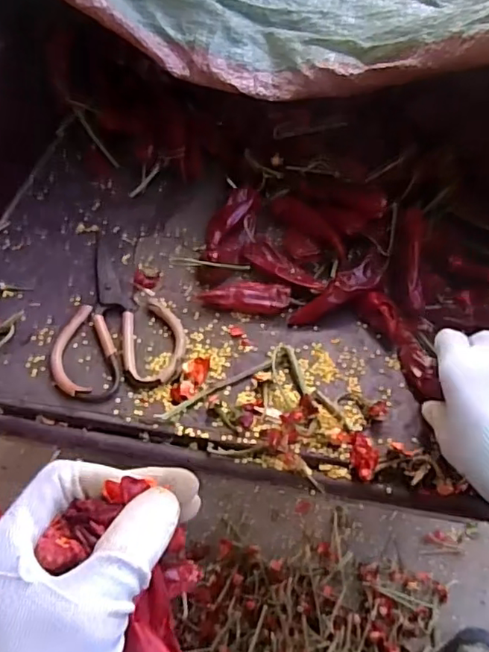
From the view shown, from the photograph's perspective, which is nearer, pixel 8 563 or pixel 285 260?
pixel 8 563

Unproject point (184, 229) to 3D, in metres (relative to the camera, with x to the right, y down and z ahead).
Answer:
(-0.062, -0.100, 0.577)

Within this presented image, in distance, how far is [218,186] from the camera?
609mm

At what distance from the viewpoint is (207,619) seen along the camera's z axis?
72.3cm

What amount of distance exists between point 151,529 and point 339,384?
25.4 centimetres

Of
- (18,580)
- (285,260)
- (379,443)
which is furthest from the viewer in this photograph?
(285,260)

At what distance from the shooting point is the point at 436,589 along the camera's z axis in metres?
0.751

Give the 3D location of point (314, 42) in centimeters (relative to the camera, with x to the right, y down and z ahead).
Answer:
(6.4, -25.8, 50.1)

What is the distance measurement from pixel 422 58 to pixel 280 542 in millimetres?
625

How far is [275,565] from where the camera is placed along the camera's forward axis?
2.459ft

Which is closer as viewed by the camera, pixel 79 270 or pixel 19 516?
pixel 19 516

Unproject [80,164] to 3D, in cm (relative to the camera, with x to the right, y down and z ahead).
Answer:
(-19.2, -18.9, 65.0)

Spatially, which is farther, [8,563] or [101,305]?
[101,305]

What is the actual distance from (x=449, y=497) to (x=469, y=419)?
8.5cm

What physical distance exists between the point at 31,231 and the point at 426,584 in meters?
0.655

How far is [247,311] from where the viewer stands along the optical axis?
1.656 feet

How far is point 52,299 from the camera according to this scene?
526 millimetres

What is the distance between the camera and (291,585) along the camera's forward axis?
732 mm

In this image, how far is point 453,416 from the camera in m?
0.357

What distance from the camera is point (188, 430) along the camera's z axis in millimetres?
437

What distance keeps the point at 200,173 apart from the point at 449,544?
0.593 m

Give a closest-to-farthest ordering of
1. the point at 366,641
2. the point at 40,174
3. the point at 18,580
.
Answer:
the point at 18,580 < the point at 40,174 < the point at 366,641

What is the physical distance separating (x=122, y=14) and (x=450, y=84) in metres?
0.365
